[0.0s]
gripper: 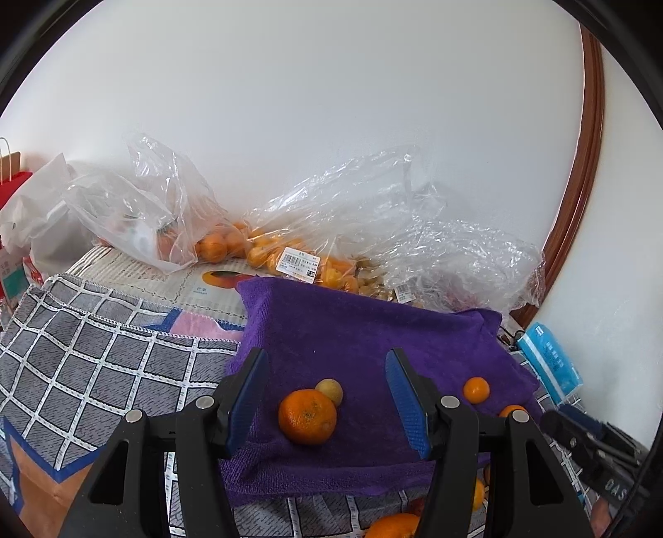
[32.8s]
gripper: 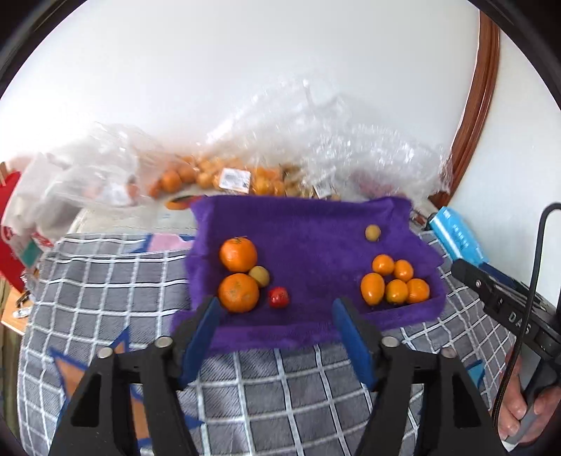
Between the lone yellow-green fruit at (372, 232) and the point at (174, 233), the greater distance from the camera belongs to the lone yellow-green fruit at (372, 232).
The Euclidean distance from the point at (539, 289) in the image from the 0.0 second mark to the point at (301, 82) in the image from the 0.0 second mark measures 61.6 cm.
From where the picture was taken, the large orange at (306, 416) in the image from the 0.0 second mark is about 15.2 cm away.
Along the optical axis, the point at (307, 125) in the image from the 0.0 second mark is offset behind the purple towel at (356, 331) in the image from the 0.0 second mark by 4.8 cm.
